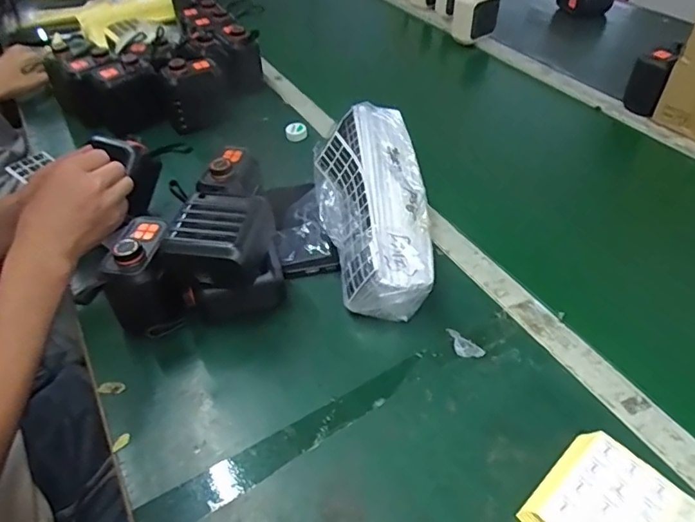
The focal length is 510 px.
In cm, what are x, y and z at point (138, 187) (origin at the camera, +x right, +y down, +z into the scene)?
(-23.8, -8.3, 58.1)

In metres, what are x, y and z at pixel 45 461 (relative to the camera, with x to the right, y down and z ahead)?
(-0.348, 0.231, 0.589)

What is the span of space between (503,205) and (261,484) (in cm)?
81.3

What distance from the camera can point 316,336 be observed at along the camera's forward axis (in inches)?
20.43

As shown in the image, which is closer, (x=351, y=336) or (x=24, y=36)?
(x=351, y=336)

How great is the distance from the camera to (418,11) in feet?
3.83

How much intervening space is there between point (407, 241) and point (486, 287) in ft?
0.35

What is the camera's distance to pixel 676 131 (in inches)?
30.74

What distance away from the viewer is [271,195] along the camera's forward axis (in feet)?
2.20

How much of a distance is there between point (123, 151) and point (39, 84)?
40.6cm

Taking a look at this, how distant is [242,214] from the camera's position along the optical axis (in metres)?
0.48

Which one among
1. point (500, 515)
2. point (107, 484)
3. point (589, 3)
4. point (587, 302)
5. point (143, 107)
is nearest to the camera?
point (500, 515)

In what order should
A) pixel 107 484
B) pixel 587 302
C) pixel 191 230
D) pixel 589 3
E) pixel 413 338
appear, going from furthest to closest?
pixel 589 3, pixel 587 302, pixel 107 484, pixel 413 338, pixel 191 230

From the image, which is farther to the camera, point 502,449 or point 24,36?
point 24,36

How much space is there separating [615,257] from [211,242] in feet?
2.60

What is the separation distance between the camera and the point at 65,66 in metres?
0.77

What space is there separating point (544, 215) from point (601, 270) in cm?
15.1

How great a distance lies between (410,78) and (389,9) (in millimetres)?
226

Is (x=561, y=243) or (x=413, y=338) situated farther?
(x=561, y=243)

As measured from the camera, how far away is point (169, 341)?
1.638ft

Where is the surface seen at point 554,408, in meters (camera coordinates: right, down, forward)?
(0.186, 0.132, 0.459)

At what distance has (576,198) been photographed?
0.98 metres

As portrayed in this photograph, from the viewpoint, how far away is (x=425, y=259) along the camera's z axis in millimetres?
531
